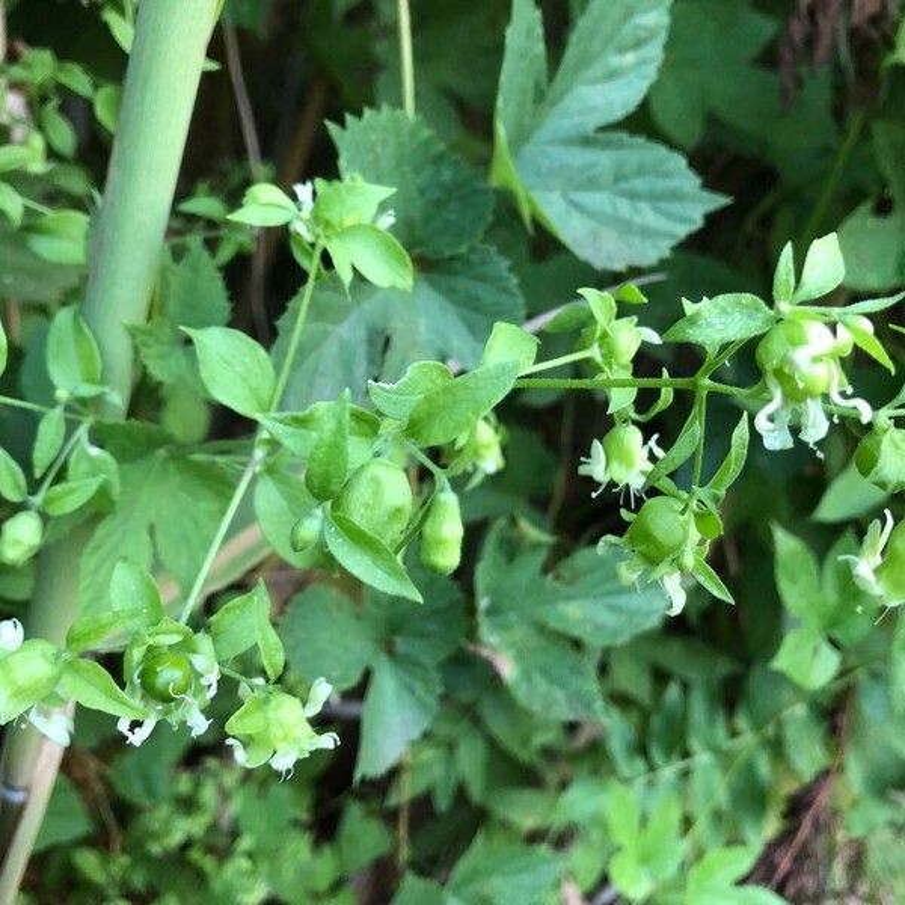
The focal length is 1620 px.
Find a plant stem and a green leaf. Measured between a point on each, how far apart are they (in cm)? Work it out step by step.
Plant stem: pixel (258, 433), depth ≈ 29.2 cm
Green leaf: pixel (398, 325), depth ≈ 34.1 cm
Gap across the image ≈ 3.3 cm
Depth gap = 34.1 − 29.2 = 4.9 cm
Straight-line distance = √(gap across the image² + depth gap²) = √(3.3² + 4.9²) = 5.9 cm
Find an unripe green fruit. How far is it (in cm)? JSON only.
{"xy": [442, 534], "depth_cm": 24.7}
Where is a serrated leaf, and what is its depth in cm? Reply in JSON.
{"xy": [417, 180], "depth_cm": 33.9}
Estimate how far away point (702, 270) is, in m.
0.419
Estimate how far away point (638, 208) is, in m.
0.357
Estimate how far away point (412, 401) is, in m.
0.243
